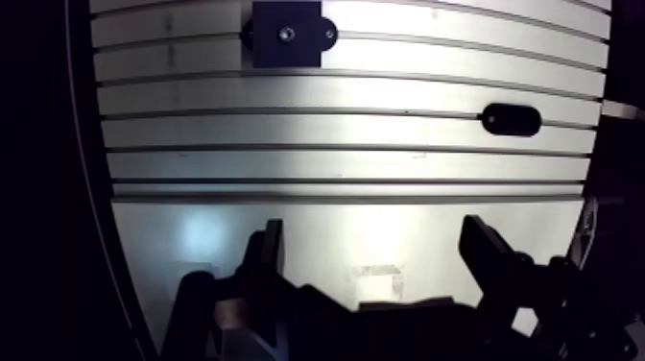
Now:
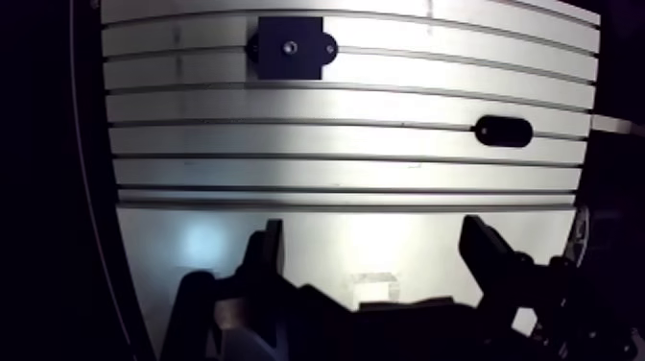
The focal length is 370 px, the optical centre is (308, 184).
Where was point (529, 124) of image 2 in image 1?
[538, 112]
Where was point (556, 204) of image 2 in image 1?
[564, 195]
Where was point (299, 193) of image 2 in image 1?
[300, 185]
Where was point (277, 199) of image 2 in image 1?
[277, 191]
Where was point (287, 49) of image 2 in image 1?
[283, 36]
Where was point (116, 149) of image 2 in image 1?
[109, 142]
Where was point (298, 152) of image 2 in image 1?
[299, 142]
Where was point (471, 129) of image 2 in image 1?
[478, 117]
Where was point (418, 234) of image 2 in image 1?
[422, 226]
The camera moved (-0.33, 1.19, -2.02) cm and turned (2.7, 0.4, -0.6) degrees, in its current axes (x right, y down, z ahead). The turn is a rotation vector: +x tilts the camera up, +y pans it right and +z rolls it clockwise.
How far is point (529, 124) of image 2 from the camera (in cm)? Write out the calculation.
Match in image 1: (538, 112)
Lens distortion: too large to triangulate
Depth by eye ≈ 49.0 cm
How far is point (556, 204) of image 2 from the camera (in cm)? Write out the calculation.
Match in image 1: (564, 195)
Lens distortion: too large to triangulate
Depth by eye ≈ 55.0 cm
